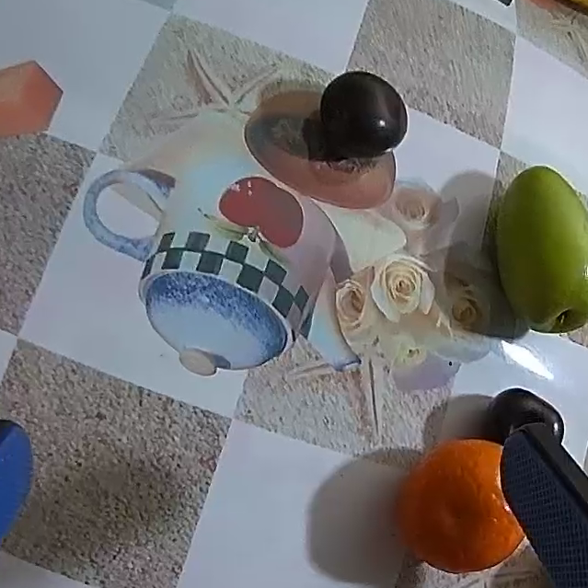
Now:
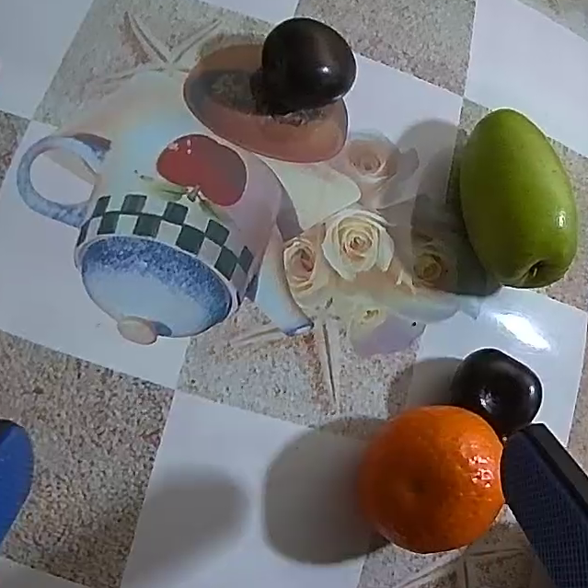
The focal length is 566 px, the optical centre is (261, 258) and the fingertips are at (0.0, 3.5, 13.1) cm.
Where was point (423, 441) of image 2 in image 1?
[462, 471]
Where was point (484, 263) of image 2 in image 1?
[515, 309]
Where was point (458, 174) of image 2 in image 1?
[495, 224]
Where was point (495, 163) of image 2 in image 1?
[531, 217]
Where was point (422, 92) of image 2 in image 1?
[464, 144]
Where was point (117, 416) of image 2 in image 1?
[176, 442]
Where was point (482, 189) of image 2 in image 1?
[519, 241]
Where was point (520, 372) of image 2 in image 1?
[545, 410]
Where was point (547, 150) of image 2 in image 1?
[578, 207]
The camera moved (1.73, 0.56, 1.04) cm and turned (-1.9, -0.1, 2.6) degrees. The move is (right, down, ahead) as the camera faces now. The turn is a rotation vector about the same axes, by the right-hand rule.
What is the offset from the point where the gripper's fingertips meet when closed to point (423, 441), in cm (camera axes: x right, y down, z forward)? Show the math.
Match in image 1: (462, 471)
Lens distortion: too large to triangulate
Depth ≈ 13.0 cm
Right of the camera ≈ 4.0 cm
Down from the camera ≈ 4.5 cm
From the fingertips = (right, down, depth) - fingertips = (4.0, 4.5, 13.0) - (0.0, 3.5, 13.1) = (4.0, 1.0, -0.1) cm
Between the fingers? maybe
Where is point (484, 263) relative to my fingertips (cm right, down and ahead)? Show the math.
Match in image 1: (515, 309)
Lens distortion: too large to triangulate
Depth ≈ 16.4 cm
Right of the camera ≈ 6.8 cm
Down from the camera ≈ 0.1 cm
From the fingertips = (right, down, depth) - fingertips = (6.8, 0.1, 16.4) - (0.0, 3.5, 13.1) = (6.8, -3.4, 3.3) cm
Between the fingers? no
